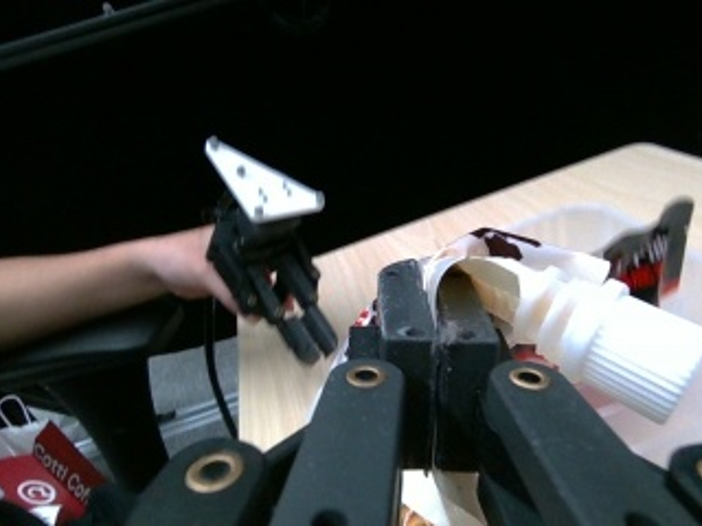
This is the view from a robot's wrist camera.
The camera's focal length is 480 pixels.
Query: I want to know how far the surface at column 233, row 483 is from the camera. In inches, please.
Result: about 2.1in
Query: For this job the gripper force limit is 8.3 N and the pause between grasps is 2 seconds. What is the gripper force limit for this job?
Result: The gripper force limit is 8.3 N.
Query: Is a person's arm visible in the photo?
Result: Yes, a bare forearm reaches in from the left side.
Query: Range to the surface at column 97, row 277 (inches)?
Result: about 18.0in
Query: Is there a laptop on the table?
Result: No, there isn't.
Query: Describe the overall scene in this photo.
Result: Black gripper jaws in the foreground hold a wrapper-like item beside a white ribbed cap, above a light wooden table. On the left, a person's hand holds a black device with a white triangular plate on top. The background is mostly dark, with a red bag in the lower left corner.
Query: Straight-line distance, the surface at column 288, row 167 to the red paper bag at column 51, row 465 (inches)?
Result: about 35.5in
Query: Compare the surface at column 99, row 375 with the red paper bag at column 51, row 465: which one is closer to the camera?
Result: the surface at column 99, row 375
